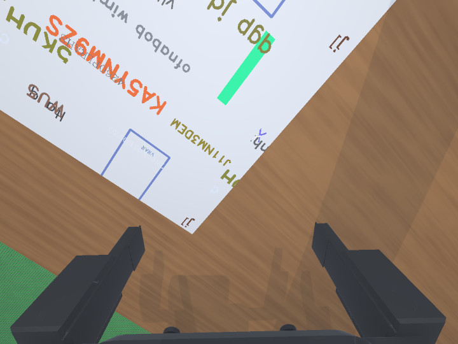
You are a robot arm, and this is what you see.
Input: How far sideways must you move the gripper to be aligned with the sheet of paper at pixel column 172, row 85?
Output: 41 mm to the left.
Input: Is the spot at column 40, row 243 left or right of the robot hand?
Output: Left.
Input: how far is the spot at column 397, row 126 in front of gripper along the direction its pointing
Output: 57 mm.
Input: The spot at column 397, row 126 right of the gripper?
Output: Yes.
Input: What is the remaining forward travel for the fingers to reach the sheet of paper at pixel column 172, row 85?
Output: 61 mm.
